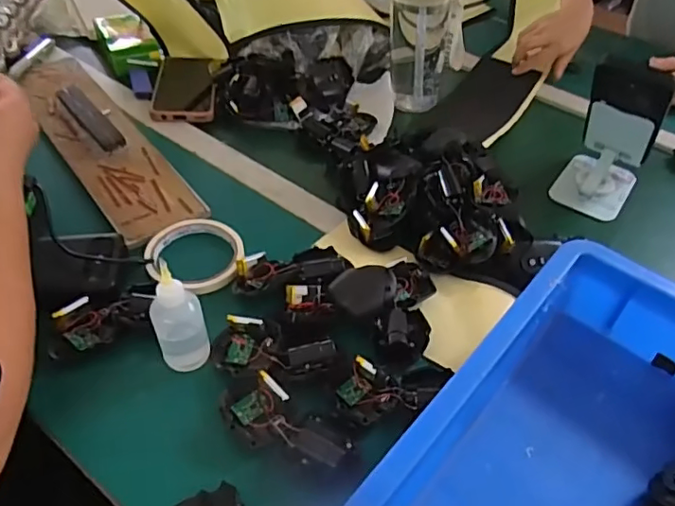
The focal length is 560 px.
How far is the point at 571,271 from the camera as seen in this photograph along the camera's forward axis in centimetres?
47.3

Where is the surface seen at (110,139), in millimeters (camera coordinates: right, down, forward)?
(-258, -130, 660)

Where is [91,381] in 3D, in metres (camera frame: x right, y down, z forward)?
(-0.197, 0.104, 0.465)

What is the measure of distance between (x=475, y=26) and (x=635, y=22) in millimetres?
326

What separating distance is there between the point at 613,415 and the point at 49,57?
2.805 feet

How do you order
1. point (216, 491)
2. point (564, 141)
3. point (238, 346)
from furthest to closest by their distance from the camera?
point (564, 141) → point (238, 346) → point (216, 491)

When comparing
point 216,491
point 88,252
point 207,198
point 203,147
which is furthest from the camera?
point 203,147

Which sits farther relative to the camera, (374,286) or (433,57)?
(433,57)

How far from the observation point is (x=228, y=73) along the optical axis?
30.88 inches

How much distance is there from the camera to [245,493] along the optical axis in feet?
1.32

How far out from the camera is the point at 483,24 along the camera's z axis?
103.1cm

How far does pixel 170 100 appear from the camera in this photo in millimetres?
863

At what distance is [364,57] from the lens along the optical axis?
0.81 m

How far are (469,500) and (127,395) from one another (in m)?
0.28

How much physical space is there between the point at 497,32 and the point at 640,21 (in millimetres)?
295

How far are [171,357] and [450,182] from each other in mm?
320

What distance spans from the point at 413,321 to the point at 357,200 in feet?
0.54

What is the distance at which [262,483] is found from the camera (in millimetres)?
404

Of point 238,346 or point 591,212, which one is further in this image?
point 591,212

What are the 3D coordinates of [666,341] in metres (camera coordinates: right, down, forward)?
(0.277, 0.075, 0.456)

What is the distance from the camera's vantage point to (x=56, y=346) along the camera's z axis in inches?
18.88

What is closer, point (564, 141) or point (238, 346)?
point (238, 346)

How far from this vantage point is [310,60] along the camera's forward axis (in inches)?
31.68
